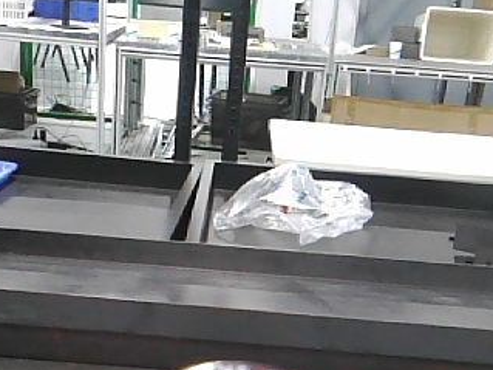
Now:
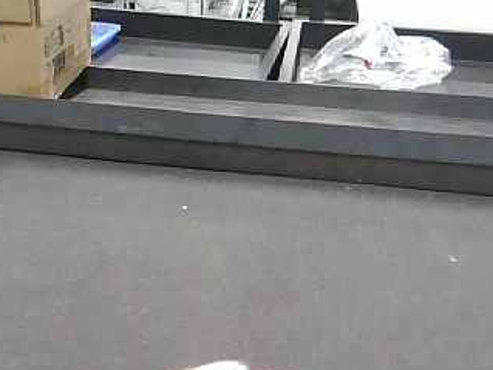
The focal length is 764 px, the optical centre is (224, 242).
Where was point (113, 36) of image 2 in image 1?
[8, 175]
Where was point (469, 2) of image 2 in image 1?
[383, 141]
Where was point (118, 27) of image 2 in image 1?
[13, 165]
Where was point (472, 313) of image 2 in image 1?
out of view
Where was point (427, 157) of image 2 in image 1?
[364, 348]
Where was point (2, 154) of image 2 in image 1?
out of view
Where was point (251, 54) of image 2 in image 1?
[160, 196]
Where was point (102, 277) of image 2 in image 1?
out of view
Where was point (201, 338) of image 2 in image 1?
out of view
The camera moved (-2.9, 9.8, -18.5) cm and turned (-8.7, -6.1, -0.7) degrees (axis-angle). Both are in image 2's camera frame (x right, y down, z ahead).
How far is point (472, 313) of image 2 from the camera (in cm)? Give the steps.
Match in image 1: out of view, so can't triangulate
Depth by eye ~ 72.8 cm
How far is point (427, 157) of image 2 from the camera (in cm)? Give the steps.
Match in image 1: (364, 348)
Lens distortion: small
Corrected for the turn = (364, 348) rotated by (8.7, 6.1, 0.7) degrees = (448, 235)
Disparity in y = 235 - 157 = 78 px
Pixels from centre = 235 - 242 = -7 px
Depth = (focal length * move down - pixels from centre * move ahead) / disparity = (764 * 9.8 - (-7) * (-18.5)) / 78 = (7487.2 - 129.5) / 78 = 7357.7 / 78 = 94.3 cm
